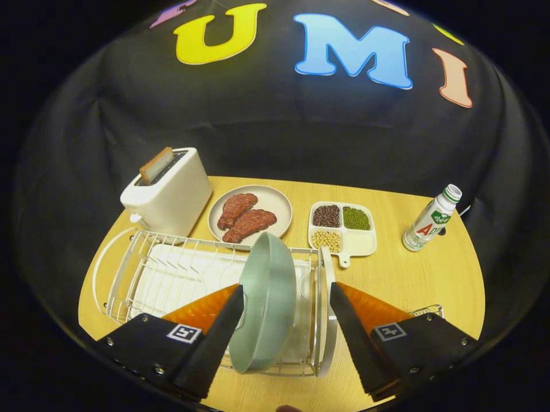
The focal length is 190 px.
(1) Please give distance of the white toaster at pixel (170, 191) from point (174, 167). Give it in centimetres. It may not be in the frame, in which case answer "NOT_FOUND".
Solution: 6.7 cm
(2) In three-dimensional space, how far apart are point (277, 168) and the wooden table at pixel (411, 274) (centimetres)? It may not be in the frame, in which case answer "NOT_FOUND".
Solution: 55.1 cm
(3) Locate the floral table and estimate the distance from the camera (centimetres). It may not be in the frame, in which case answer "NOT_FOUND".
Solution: NOT_FOUND
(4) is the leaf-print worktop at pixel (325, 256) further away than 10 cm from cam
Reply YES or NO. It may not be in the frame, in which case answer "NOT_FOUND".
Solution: NOT_FOUND
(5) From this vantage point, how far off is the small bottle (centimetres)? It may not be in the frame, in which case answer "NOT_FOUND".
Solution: 27.4 cm
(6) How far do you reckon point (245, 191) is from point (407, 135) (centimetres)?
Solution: 55.6 cm
